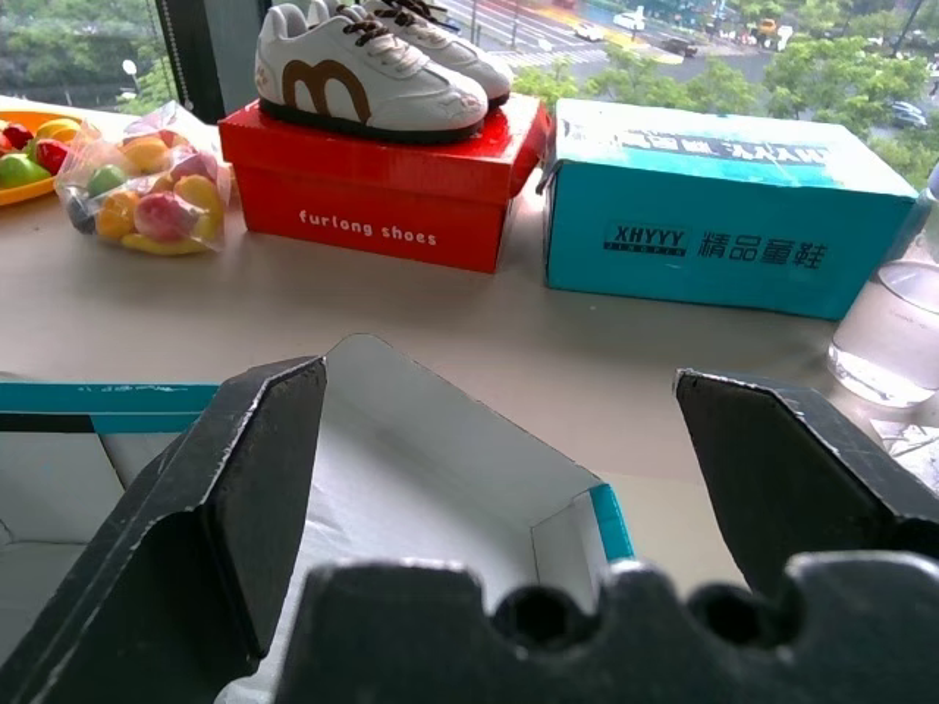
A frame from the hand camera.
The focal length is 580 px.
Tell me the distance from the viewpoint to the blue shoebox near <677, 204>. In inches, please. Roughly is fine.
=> About 15 inches
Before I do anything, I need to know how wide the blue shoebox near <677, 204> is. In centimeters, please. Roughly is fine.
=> About 23 centimeters
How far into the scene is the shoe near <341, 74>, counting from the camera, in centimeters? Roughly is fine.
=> About 40 centimeters
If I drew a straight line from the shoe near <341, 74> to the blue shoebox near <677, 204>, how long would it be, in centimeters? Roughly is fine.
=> About 25 centimeters
